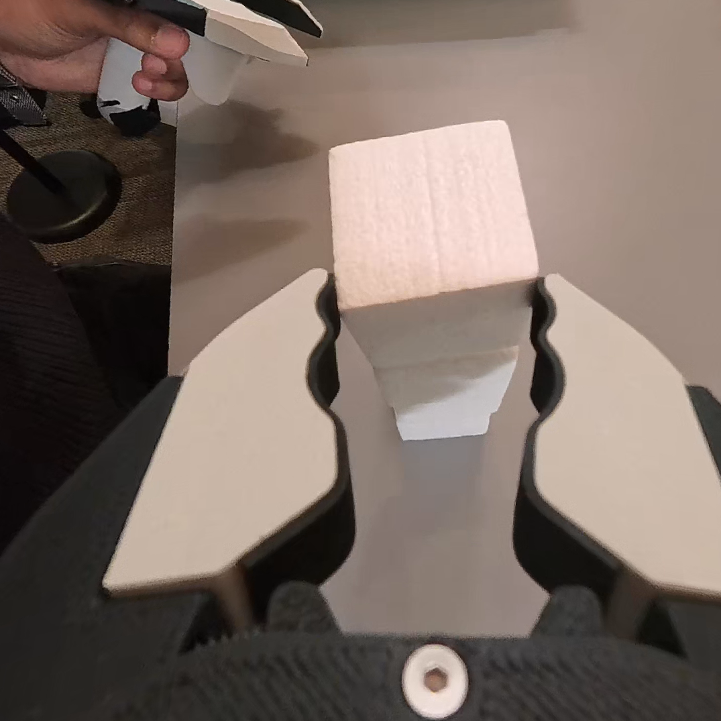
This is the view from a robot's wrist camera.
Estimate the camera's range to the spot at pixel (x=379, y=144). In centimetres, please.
14.0

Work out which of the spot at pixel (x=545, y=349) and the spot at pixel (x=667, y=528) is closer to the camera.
spot at pixel (x=667, y=528)

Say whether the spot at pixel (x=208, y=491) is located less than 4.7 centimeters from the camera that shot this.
nope

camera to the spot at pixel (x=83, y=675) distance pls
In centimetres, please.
6.2

